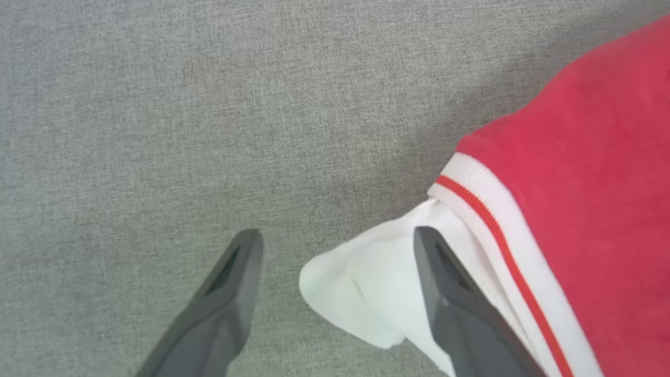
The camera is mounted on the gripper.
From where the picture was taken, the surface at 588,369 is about 121 millimeters away.
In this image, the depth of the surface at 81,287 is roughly 169 millimeters.
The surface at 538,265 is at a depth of 121 millimeters.
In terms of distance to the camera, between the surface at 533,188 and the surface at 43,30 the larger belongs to the surface at 43,30.
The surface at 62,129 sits 180 millimeters from the camera.
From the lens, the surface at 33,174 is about 177 millimeters away.
